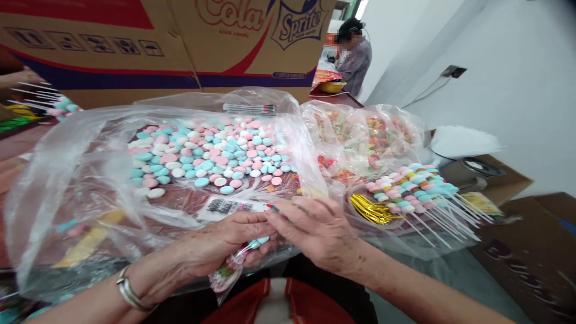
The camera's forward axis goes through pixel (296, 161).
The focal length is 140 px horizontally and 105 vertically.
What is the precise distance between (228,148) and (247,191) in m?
0.142

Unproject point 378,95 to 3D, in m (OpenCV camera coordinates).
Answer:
(0.988, -1.060, 1.705)

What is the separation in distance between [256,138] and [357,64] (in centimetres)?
163.5

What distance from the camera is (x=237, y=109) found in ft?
1.334

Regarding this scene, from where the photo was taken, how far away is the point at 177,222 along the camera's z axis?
0.783 feet

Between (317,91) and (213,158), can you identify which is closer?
(213,158)

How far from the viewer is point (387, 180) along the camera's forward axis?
1.180 ft

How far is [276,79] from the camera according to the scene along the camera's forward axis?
50.4 centimetres

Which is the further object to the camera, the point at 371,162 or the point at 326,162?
the point at 371,162

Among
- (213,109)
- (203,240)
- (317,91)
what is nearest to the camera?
(203,240)

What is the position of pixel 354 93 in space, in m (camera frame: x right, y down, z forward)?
(0.701, -1.097, 1.727)

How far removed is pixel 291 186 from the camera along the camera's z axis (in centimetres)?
34.7

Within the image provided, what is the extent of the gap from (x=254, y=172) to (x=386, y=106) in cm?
60.5

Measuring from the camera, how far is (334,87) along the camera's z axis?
92.8 centimetres

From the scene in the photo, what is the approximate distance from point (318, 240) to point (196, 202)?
247mm

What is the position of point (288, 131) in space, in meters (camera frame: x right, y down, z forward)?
(-0.020, -0.102, 0.361)

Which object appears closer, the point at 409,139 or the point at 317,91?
the point at 409,139

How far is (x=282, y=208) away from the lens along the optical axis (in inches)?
7.18

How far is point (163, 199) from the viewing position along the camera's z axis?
280 mm

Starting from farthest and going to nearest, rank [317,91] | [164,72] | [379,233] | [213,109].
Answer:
[317,91], [213,109], [164,72], [379,233]

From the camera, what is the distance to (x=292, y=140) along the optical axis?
341mm

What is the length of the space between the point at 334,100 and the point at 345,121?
51.2cm

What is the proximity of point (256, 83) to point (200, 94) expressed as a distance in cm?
20.1
